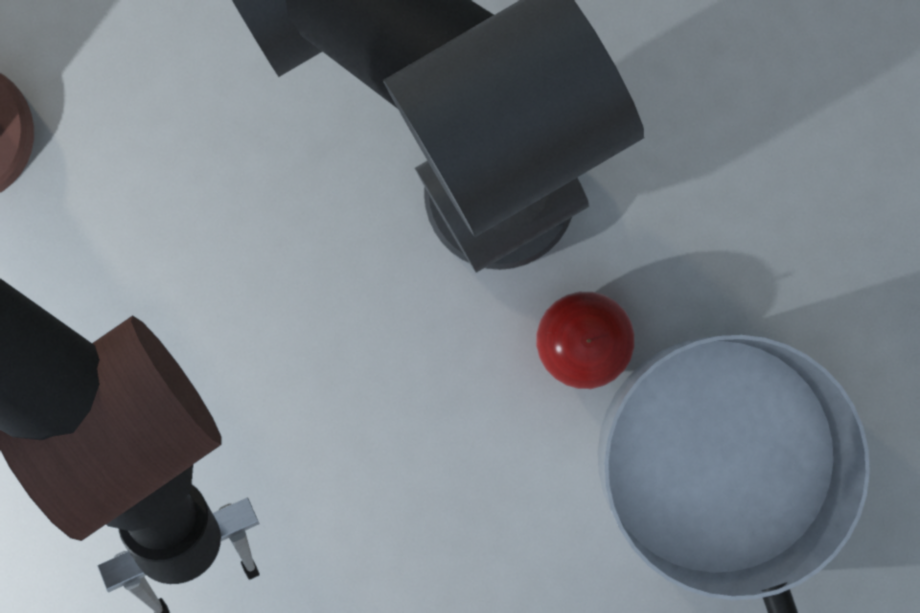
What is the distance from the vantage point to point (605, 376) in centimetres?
151.3

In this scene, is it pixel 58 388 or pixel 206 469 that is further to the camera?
pixel 206 469

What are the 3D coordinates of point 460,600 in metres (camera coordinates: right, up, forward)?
(0.000, -0.239, 1.570)

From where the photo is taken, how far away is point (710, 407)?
1567 millimetres

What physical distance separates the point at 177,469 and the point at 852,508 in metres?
0.613

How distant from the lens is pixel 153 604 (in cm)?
127.4

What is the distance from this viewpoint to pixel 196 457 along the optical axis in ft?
3.510

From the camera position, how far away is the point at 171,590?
5.152ft

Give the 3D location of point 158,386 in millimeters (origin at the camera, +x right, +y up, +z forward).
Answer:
(-162, -43, 1036)

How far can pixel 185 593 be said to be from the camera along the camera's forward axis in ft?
5.152

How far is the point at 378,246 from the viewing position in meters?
1.571

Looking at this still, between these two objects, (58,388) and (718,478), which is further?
(718,478)

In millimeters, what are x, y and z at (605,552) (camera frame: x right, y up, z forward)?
(118, -200, 1570)

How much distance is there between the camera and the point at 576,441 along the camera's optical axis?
1.571 m

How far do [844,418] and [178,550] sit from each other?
22.31 inches

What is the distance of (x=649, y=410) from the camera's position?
5.141 ft

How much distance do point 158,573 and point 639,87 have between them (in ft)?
1.987

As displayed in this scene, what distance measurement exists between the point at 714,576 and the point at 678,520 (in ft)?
0.175

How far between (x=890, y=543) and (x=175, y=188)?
64.9 cm

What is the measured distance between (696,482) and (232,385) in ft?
1.262

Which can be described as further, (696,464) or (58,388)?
(696,464)
